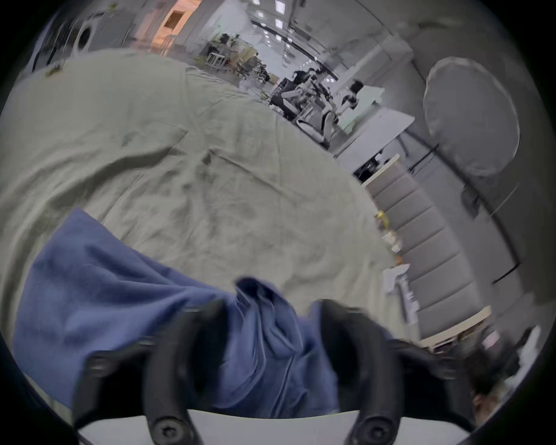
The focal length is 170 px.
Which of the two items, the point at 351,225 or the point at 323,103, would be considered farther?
the point at 323,103

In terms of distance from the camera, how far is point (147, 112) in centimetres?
19.4

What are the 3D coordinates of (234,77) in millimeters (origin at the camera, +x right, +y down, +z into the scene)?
(-1246, -4246, 3730)

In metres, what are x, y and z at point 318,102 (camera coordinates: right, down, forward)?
(0.825, -2.397, 2.818)

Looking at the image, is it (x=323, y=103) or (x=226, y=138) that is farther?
(x=323, y=103)

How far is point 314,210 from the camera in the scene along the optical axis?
1.211 feet

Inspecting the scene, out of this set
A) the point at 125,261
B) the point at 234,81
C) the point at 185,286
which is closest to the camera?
the point at 125,261

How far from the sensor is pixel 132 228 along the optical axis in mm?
115

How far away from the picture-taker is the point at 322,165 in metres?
0.673

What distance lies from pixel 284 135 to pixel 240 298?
1.935 ft

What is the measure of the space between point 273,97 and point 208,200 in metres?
4.003

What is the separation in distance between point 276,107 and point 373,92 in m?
2.353

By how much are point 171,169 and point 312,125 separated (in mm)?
3233

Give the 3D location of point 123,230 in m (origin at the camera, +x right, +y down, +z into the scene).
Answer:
(-0.134, 0.006, 0.107)

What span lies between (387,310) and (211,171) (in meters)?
0.535

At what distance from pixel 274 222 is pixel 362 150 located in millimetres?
3197

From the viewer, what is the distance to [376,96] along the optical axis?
2728 millimetres

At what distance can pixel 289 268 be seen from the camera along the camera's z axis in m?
0.220

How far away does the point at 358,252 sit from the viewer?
421 millimetres

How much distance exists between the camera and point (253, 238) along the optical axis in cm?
20.8

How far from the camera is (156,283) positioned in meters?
0.110

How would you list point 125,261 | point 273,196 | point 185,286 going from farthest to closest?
point 273,196, point 185,286, point 125,261

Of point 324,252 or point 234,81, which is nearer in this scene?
point 324,252
